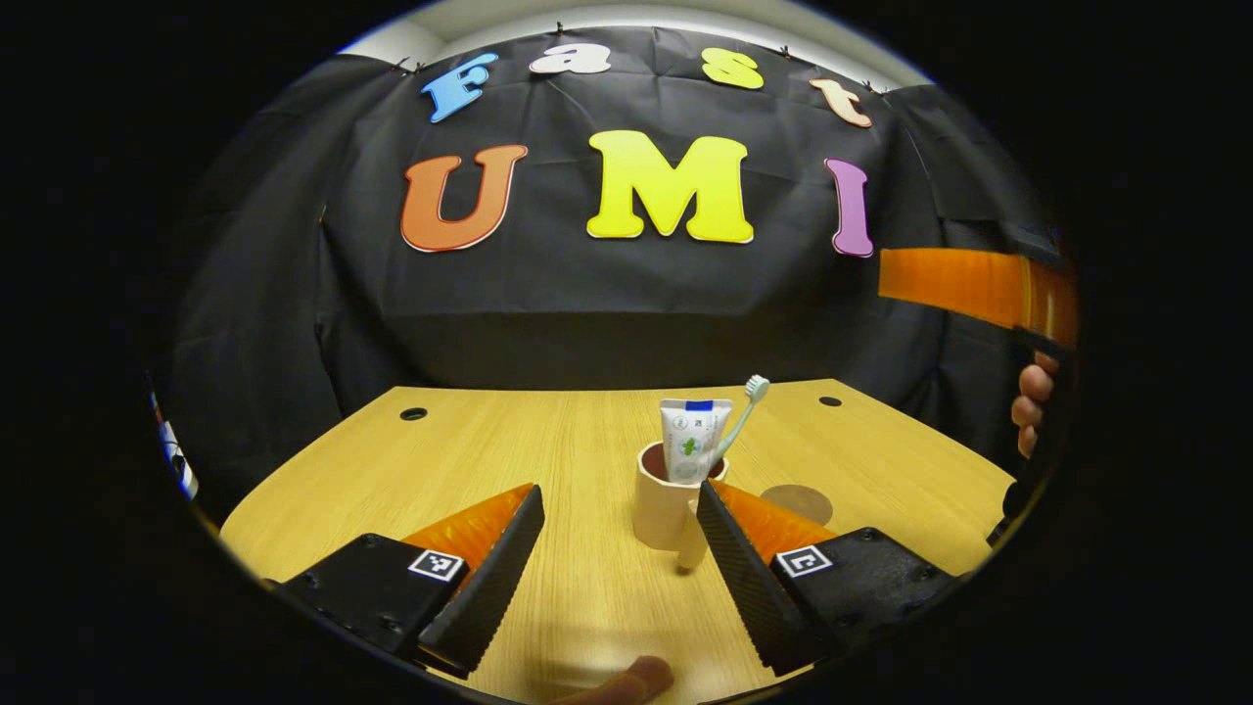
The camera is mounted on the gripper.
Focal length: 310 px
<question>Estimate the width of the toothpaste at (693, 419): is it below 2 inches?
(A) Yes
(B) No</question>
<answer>(A) Yes</answer>
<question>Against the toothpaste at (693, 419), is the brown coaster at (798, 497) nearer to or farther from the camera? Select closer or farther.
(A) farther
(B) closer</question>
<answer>(A) farther</answer>
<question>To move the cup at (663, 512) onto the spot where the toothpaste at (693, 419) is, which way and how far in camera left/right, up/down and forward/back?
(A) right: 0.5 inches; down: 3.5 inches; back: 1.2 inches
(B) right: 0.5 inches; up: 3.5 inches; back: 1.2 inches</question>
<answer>(B) right: 0.5 inches; up: 3.5 inches; back: 1.2 inches</answer>
